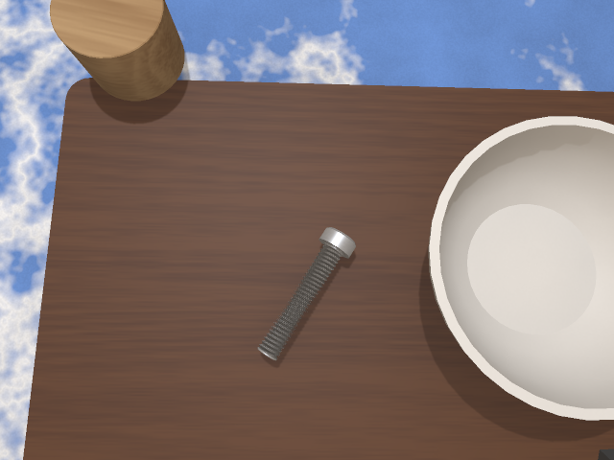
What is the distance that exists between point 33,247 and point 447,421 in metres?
0.159

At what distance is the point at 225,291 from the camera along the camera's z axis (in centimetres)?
15.8

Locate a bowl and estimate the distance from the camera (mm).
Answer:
(533, 263), 160 mm

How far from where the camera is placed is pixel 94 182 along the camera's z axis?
0.164 metres

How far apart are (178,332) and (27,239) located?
0.216ft

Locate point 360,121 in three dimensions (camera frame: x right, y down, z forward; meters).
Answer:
(0.021, -0.042, 0.172)

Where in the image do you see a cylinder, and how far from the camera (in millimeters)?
[122, 44], 142 millimeters

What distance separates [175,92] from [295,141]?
0.165 ft

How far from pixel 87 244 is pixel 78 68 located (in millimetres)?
71

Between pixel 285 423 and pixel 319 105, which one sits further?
pixel 319 105

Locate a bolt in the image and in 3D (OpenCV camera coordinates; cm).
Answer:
[307,288], at (0.0, 2.0, 15.0)

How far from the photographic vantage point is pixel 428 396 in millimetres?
154

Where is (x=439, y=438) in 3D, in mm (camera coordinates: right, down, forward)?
(45, 71, 152)

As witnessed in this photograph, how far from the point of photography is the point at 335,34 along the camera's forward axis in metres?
0.181

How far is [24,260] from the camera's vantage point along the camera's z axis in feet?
0.526

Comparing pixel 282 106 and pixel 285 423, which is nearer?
pixel 285 423

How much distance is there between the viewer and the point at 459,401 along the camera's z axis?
0.505 ft

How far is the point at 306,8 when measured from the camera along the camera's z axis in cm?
18.2

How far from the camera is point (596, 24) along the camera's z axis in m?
0.186
